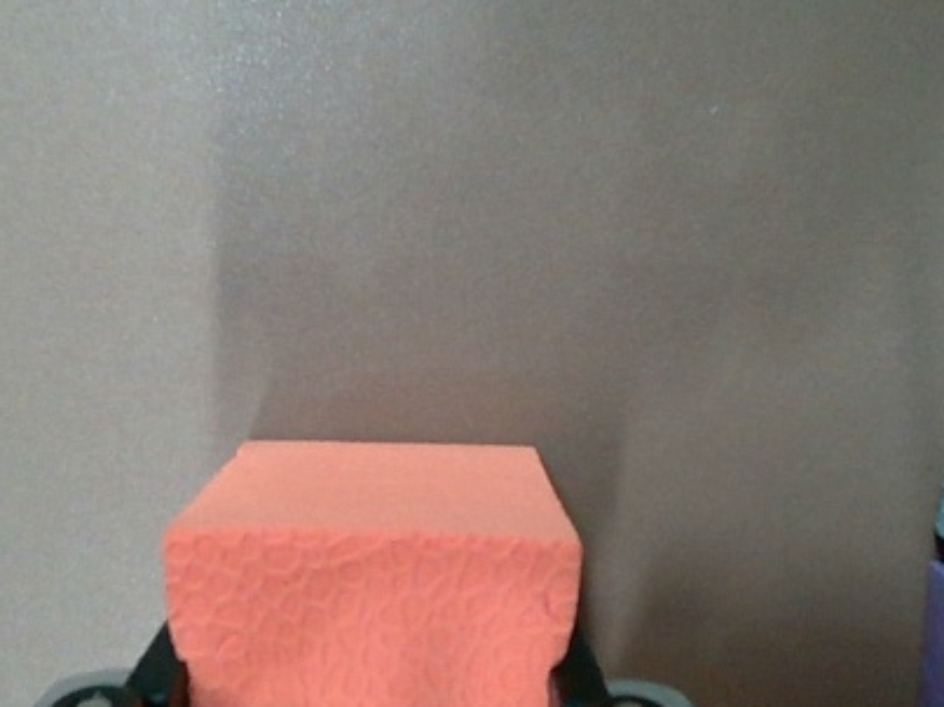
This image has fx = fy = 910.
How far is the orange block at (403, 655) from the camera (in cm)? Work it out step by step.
Real span ~ 5.3 cm
Edges: (181, 655), (561, 655)
Span in the image = 561 - 181 = 380 px
Distance from the camera = focal length * real span / span in the image = 910 * 5.3 / 380 = 12.7 cm
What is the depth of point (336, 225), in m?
0.181
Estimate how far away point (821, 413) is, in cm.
18.3
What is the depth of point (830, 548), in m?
0.185
